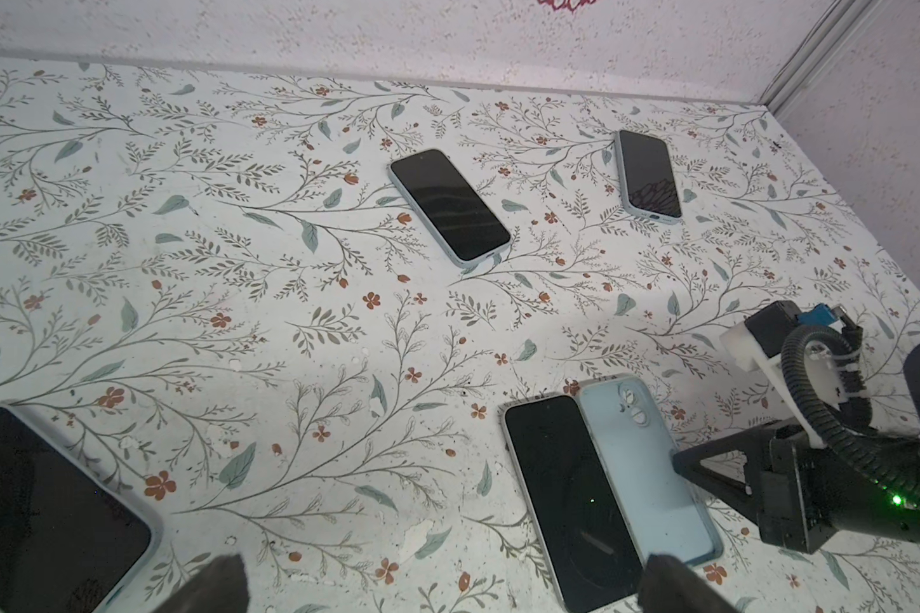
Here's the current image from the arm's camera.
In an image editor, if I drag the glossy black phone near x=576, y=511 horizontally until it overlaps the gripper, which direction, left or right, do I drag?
left
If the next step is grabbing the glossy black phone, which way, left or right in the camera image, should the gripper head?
right
